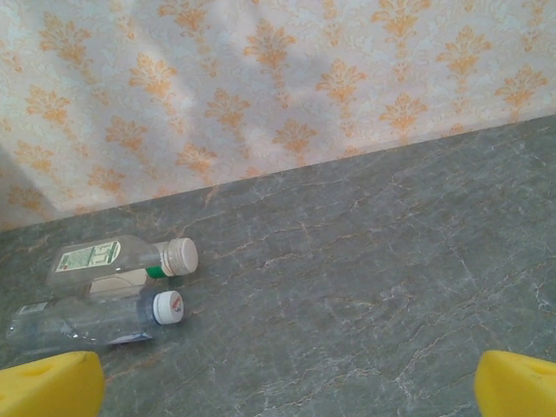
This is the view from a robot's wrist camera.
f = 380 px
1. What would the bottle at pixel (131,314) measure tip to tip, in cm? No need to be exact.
Roughly 18 cm.
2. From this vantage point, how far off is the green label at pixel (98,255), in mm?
That's 414 mm.
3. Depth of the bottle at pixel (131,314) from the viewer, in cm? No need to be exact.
Depth: 36 cm.
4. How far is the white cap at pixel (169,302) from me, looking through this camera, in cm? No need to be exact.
37 cm from the camera.
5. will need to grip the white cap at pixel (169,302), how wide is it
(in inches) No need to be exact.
Something like 1 in.
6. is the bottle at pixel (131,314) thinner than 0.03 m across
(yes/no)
no
